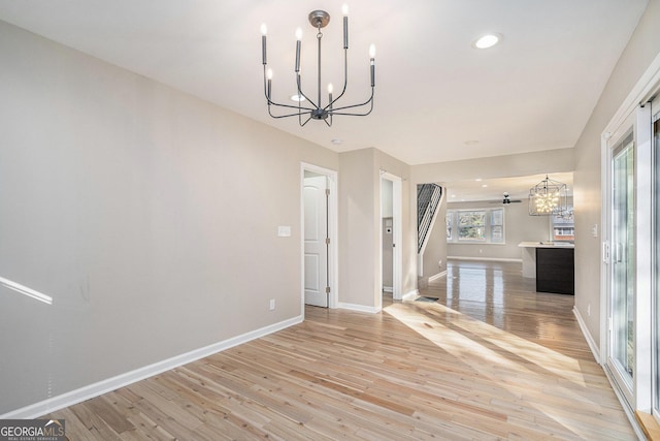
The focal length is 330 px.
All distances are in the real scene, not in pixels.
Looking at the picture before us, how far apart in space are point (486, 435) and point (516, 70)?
2.61 m

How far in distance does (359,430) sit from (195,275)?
1967 millimetres

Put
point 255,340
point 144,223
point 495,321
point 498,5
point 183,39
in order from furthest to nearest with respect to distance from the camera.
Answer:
point 495,321, point 255,340, point 144,223, point 183,39, point 498,5

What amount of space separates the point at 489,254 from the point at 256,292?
461 inches

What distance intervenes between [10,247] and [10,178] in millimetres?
434

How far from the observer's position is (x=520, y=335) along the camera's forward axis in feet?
12.7

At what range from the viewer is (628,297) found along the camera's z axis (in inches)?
93.8

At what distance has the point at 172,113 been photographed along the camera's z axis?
2.96 m

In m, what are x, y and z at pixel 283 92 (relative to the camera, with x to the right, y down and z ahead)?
(-0.43, -1.18, 3.05)

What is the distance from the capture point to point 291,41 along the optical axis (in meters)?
2.25

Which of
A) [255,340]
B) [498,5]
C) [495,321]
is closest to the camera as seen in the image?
[498,5]

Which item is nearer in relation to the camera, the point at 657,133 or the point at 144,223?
the point at 657,133

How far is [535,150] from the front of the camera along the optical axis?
5.13 meters

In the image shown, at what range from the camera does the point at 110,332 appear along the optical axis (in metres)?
2.52

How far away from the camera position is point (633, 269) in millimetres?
2107

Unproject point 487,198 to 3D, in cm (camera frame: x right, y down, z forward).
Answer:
(596, -82, 1249)

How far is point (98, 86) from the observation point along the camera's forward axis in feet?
8.14

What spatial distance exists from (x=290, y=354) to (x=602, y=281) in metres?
2.90

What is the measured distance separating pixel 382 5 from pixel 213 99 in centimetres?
195

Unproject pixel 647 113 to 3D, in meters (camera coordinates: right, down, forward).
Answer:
(1.89, -0.64, 1.96)

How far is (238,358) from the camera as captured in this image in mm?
3156

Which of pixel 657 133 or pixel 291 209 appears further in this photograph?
pixel 291 209

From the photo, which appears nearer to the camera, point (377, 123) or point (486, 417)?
point (486, 417)
